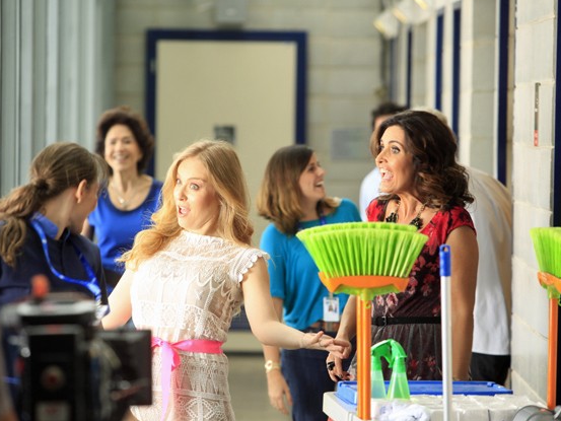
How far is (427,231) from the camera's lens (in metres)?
5.69

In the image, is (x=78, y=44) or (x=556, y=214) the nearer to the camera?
(x=556, y=214)

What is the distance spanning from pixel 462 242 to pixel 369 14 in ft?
38.5

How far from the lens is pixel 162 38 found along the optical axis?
666 inches

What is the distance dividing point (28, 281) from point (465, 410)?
1355mm

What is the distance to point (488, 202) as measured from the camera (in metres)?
8.06

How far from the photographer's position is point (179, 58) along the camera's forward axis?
16989mm

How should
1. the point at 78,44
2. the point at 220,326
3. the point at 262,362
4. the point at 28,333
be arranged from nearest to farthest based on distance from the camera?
the point at 28,333 → the point at 220,326 → the point at 78,44 → the point at 262,362

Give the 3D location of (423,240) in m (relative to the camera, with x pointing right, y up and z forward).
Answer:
(0.31, -0.07, 4.33)

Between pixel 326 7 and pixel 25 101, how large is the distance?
7393 mm

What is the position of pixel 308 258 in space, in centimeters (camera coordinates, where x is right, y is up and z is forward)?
(11, -18, 765)

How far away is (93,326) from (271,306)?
242 cm

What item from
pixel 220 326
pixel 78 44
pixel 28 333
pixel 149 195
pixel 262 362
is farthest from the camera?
pixel 262 362

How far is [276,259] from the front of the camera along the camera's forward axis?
25.1ft

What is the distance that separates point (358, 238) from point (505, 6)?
18.8 ft

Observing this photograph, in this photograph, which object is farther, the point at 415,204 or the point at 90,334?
the point at 415,204

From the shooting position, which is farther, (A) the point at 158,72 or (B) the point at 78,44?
(A) the point at 158,72

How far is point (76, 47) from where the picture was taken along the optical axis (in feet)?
42.3

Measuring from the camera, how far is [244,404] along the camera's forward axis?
13010 millimetres

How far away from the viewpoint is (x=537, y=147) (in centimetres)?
734

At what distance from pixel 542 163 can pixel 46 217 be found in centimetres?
219

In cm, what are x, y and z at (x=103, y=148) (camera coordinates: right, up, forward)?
(-87, 31, 1001)

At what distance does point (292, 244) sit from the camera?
303 inches
